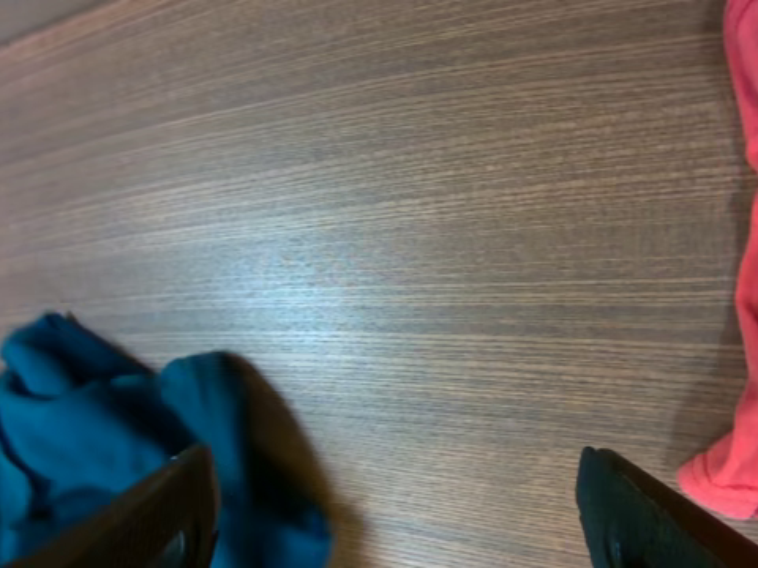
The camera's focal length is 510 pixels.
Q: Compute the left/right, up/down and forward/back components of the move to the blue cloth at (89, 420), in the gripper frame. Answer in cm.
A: 18.8 left / 12.6 down / 16.4 forward
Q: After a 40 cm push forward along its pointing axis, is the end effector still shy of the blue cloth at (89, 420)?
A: no
